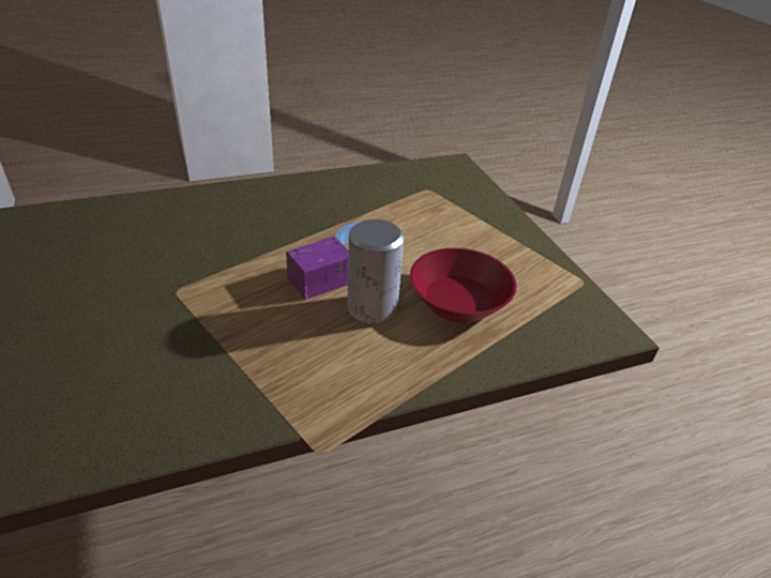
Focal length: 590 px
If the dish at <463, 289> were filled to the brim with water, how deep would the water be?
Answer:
1.3 inches.
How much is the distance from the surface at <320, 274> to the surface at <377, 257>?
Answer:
4.7 inches.
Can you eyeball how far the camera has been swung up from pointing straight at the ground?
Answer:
51°.
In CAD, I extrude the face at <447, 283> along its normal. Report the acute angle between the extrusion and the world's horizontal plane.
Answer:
89°.
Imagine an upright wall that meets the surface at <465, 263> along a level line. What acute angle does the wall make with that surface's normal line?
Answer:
56°.
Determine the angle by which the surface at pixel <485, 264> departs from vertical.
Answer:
32°.
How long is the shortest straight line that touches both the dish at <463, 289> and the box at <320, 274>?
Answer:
3.0 inches.
